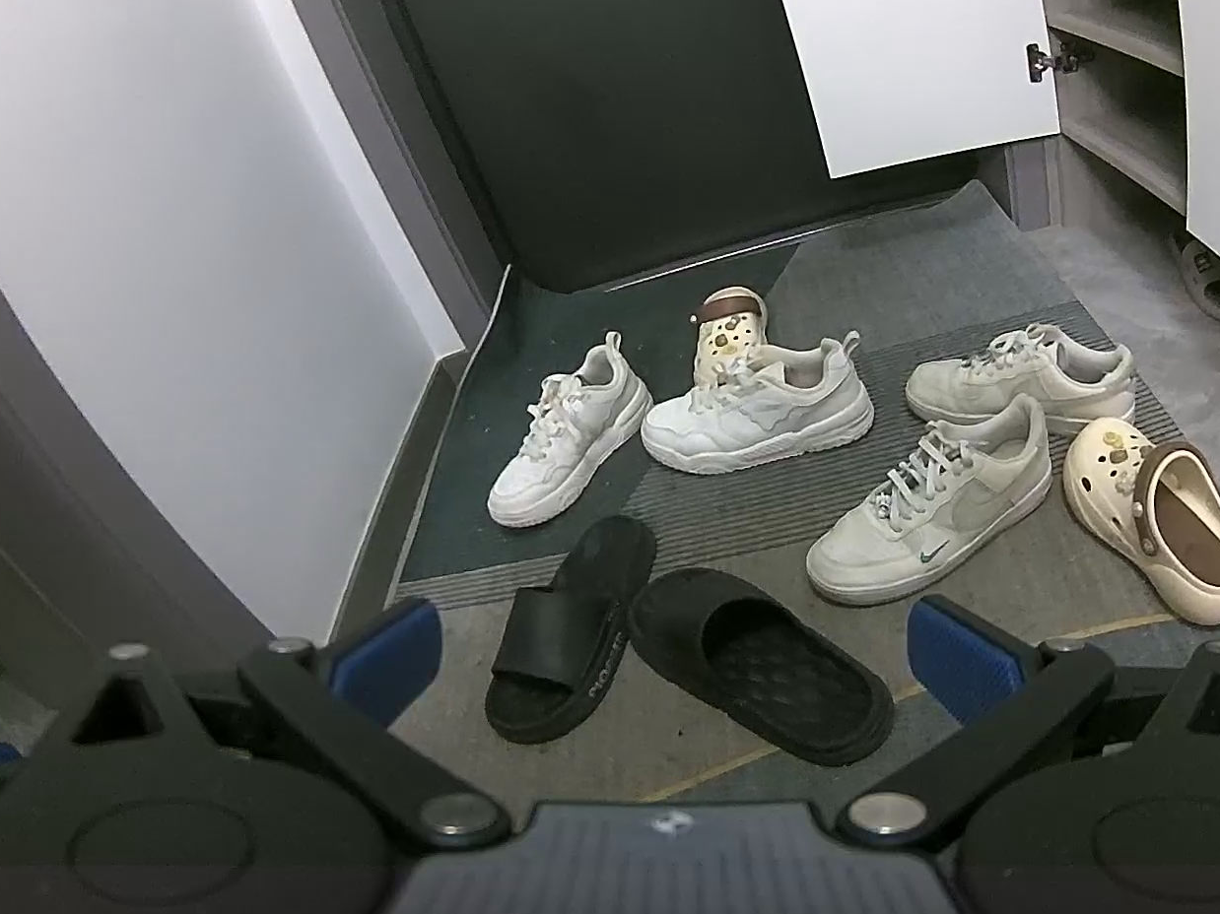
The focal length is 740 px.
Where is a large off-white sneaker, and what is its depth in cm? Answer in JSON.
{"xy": [1082, 384], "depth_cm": 68.6}
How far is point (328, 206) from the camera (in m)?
1.008
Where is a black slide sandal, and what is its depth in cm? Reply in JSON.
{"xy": [562, 646], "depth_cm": 70.2}
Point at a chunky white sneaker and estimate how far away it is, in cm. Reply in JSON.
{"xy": [967, 482], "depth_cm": 64.1}
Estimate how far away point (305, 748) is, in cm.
6.8
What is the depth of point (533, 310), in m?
1.342
